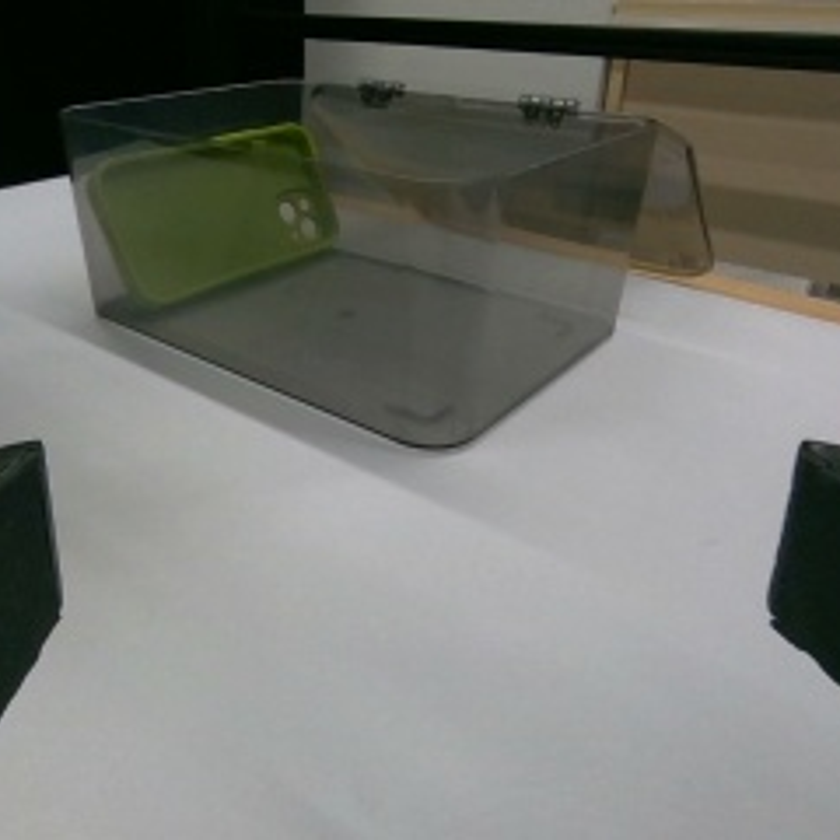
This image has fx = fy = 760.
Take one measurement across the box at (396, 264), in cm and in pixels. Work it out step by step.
Actual size ≈ 25.3 cm
Edge pixels: (81, 235), (621, 286)
Apparent size = sqrt((621 - 81)^2 + (286 - 235)^2) = 542 px
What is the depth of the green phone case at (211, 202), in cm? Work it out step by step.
Actual size ≈ 5.4 cm
Edge pixels: (192, 144), (237, 280)
Apparent size = sqrt((237 - 192)^2 + (280 - 144)^2) = 143 px
Distance from the camera = focal length * actual size / apparent size = 760 * 5.4 / 143 = 28.7 cm
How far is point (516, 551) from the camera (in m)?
0.232
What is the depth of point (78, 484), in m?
0.263
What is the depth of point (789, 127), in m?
1.257
